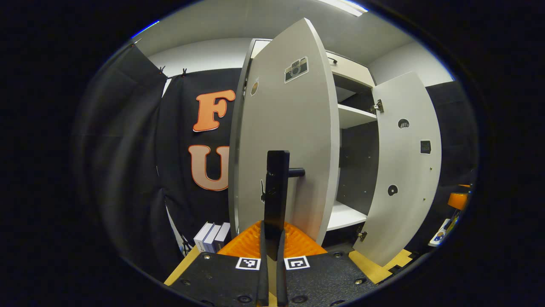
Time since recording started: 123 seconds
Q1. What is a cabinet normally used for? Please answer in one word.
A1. Storage

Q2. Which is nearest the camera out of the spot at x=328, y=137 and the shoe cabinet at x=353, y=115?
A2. The spot at x=328, y=137.

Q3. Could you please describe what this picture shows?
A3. A fisheye view from a gripper-mounted camera shows a pale cabinet with its doors open, standing beside black curtains with large orange letters on them.

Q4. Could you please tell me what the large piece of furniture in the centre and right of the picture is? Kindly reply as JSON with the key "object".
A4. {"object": "cabinet"}

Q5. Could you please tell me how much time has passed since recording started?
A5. 123 seconds

